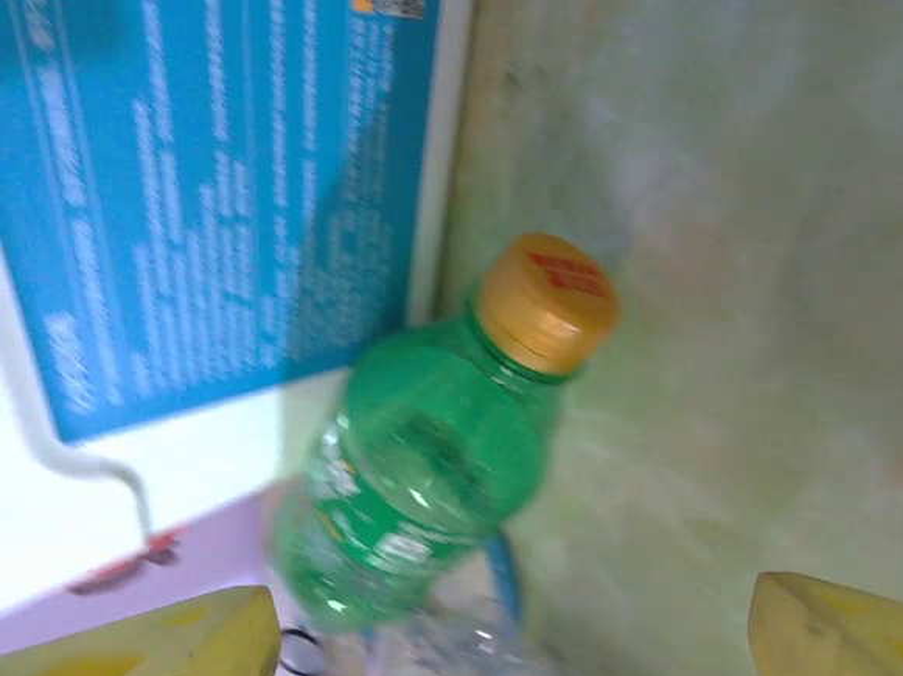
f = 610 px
**Question:** Range to the green bottle? Tell me briefly.
**Answer:** It's roughly 14.4 cm from the lens.

**Question:** Sideways move to line up with the green bottle, please. Tell me briefly.
**Answer:** 1.9 cm to the left to line up with the green bottle.

